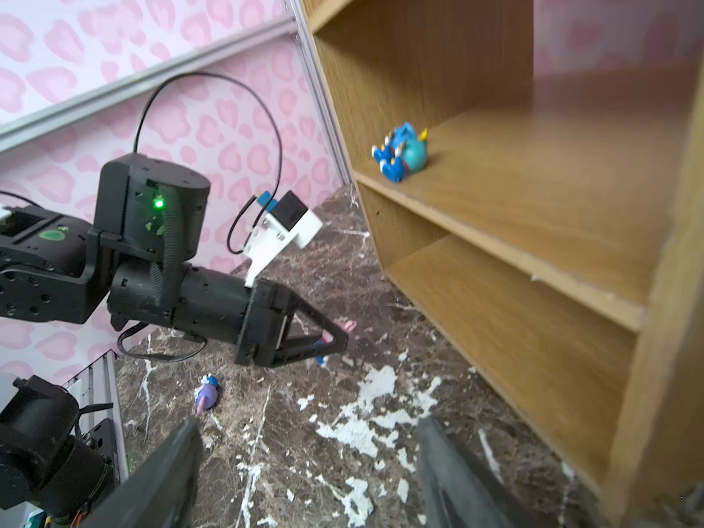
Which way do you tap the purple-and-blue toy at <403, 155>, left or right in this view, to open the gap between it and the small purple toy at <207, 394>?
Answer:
right
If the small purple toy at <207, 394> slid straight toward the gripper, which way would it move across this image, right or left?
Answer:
right
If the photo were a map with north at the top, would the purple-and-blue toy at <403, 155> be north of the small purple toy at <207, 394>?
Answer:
yes
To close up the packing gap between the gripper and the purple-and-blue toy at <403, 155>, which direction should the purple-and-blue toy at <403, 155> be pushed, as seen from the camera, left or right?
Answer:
left
